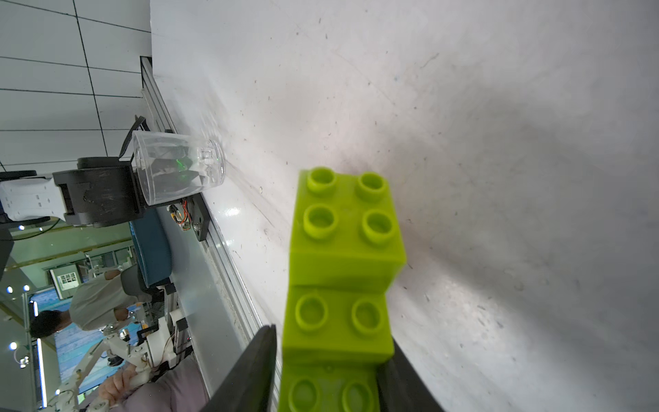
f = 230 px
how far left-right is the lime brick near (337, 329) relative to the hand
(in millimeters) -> Right: 4 millimeters
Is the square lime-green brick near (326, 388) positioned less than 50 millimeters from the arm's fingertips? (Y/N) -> Y
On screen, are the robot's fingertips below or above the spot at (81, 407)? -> Above
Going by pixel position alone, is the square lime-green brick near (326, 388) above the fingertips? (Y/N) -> N
